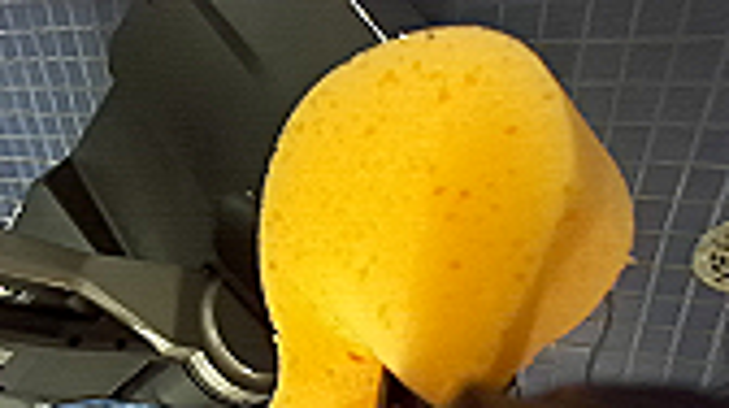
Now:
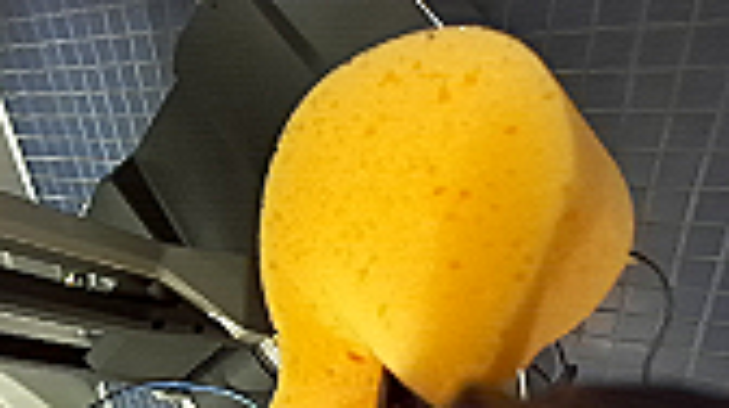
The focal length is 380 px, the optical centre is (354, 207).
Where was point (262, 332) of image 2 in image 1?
[189, 344]
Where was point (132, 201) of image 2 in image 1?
[67, 206]
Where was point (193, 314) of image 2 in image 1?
[115, 329]
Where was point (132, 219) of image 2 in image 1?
[67, 225]
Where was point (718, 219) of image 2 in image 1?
[652, 227]
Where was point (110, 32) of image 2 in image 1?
[54, 25]
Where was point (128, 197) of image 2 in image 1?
[63, 201]
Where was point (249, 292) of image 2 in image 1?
[180, 304]
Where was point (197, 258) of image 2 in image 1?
[124, 267]
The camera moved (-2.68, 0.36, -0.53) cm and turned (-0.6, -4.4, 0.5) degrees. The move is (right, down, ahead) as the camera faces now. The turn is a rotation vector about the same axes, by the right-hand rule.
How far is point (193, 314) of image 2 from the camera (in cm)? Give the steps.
Match in image 1: (115, 329)
Lens distortion: small
With the camera's turn undone = (115, 329) rotated by (0.6, 4.4, -0.5) degrees = (156, 321)
Parallax in x = 156 - 193 = -37 px
Pixels from centre = 156 - 354 = -198 px
Depth = (focal length × move right - pixels from centre × move ahead) / parallax = (380 × (-2.68) - (-198) × (-0.53)) / (-37) = (-1018.4 - 104.94) / (-37) = -1123.34 / (-37) = 30.4 cm
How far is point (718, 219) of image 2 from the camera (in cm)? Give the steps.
Match in image 1: (652, 227)
Lens distortion: small
With the camera's turn undone = (652, 227) rotated by (0.6, 4.4, -0.5) degrees = (702, 221)
Parallax in x = 702 - 718 = -16 px
Pixels from centre = 702 - 354 = 348 px
Depth = (focal length × move right - pixels from centre × move ahead) / parallax = (380 × (-2.68) - 348 × (-0.53)) / (-16) = (-1018.4 - (-184.44)) / (-16) = -833.96 / (-16) = 52.1 cm
